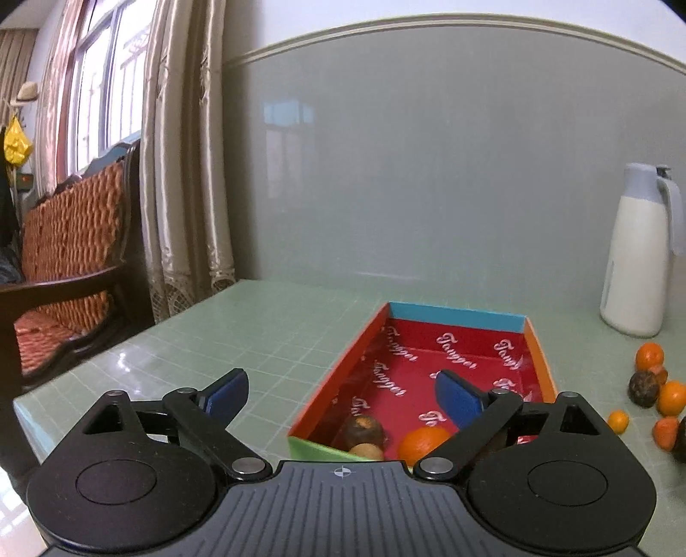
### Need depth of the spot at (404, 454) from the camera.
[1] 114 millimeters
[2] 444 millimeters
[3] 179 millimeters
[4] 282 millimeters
3

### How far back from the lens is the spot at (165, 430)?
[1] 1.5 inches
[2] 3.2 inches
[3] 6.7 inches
2

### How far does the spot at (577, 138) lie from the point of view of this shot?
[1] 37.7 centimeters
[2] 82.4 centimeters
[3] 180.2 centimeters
1

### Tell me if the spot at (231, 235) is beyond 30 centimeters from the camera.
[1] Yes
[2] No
1

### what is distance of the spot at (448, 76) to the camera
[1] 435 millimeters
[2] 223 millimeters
1

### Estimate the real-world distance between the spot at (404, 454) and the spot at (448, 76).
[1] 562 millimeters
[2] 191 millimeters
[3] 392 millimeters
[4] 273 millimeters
1

